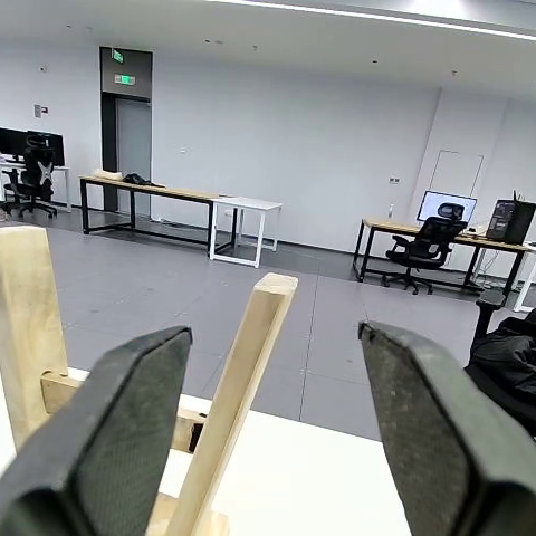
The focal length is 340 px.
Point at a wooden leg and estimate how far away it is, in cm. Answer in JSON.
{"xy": [271, 296], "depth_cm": 13.9}
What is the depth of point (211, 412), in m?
0.157
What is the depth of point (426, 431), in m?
0.066
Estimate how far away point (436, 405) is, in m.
0.063
